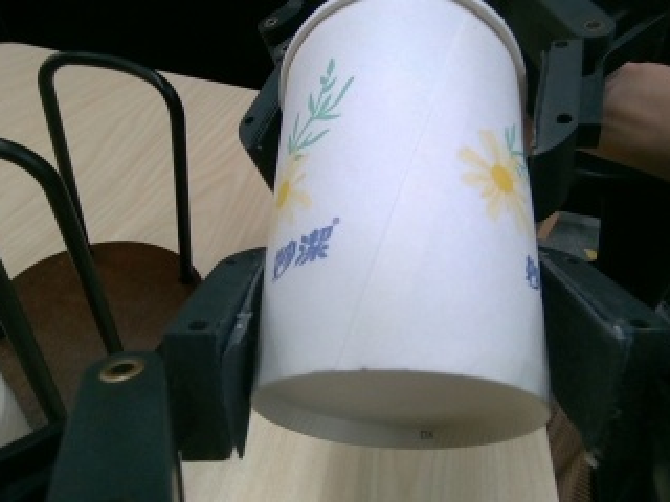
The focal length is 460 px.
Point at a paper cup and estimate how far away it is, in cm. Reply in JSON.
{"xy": [405, 367], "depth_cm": 5.7}
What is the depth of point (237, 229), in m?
0.329
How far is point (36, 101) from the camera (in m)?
0.436
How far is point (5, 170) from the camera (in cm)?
34.3
